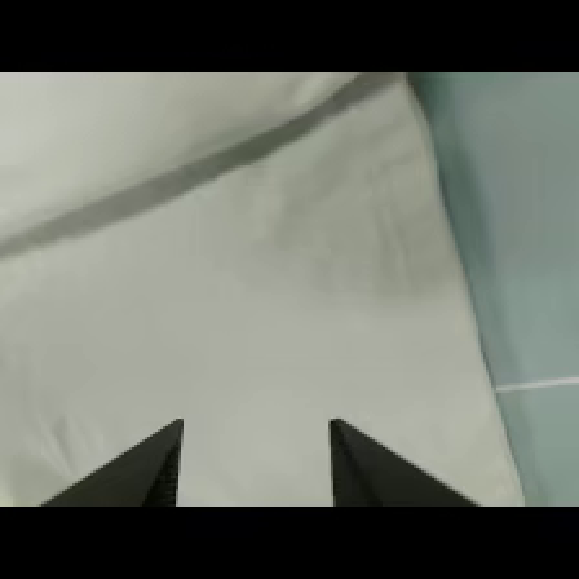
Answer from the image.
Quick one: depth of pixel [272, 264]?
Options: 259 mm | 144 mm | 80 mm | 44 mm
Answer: 259 mm
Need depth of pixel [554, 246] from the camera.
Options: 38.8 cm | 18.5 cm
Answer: 18.5 cm
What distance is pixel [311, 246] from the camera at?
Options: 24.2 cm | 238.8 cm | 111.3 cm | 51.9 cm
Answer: 24.2 cm
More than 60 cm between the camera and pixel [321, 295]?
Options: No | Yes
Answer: No
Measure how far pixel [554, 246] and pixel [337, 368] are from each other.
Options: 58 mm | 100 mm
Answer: 100 mm
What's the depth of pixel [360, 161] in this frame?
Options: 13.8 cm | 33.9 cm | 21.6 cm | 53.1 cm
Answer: 21.6 cm
